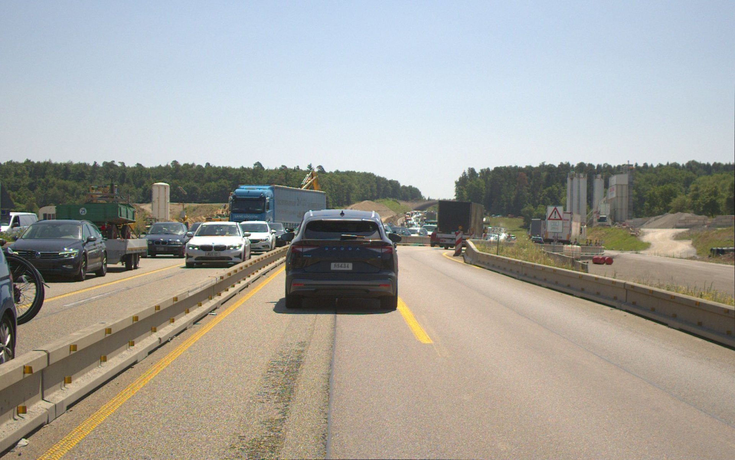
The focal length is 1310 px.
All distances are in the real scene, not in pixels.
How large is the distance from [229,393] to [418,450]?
10.2ft

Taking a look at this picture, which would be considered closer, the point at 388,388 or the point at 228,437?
the point at 228,437

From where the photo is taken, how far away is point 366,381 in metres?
12.1

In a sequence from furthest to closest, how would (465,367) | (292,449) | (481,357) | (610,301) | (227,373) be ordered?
(610,301)
(481,357)
(465,367)
(227,373)
(292,449)

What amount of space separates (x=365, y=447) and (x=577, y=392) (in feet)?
12.1

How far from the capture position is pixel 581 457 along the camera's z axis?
8.40m

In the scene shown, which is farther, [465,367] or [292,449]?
[465,367]

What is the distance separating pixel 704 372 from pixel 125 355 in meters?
6.06

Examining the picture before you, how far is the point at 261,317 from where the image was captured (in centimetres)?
1932

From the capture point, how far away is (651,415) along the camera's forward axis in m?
10.4

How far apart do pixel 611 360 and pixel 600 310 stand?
329 inches

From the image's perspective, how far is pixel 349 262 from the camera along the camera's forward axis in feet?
65.0

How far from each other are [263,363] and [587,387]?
3.39 metres

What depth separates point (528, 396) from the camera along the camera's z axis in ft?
37.0

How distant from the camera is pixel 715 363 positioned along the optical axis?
585 inches

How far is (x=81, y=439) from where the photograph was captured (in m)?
8.90

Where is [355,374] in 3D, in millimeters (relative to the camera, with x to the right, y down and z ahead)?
(-87, 1401, 12446)

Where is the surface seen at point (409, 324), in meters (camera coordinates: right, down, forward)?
(0.62, 1.39, 18.46)

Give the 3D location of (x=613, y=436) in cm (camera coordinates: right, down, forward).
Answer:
(177, 150, 937)

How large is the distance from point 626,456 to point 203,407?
3.56 meters

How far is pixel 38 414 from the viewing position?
9061mm

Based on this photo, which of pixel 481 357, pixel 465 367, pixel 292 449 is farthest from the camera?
pixel 481 357
